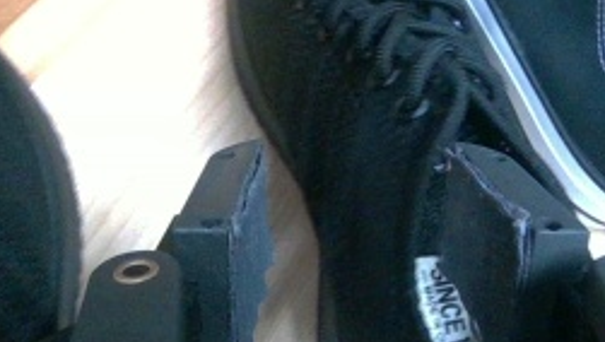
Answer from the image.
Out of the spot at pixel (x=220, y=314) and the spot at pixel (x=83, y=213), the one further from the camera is the spot at pixel (x=83, y=213).
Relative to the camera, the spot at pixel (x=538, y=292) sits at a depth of 0.076m.
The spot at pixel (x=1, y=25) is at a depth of 0.235m.
